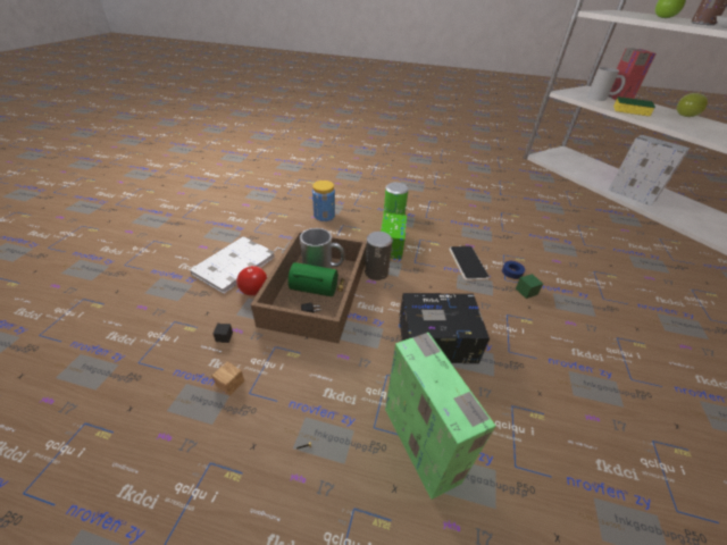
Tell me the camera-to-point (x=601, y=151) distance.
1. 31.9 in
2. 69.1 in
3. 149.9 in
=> 2
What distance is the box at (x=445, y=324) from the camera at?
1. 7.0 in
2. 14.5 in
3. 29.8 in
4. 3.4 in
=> 3
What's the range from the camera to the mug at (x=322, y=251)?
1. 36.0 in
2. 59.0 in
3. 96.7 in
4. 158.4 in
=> 1
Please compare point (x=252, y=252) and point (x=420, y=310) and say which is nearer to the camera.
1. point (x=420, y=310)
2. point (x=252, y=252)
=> 1
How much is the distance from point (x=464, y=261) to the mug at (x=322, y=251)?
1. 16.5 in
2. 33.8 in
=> 1
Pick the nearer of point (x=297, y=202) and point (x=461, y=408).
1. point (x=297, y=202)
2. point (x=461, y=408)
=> 2
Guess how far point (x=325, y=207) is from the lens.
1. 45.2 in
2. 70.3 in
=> 1
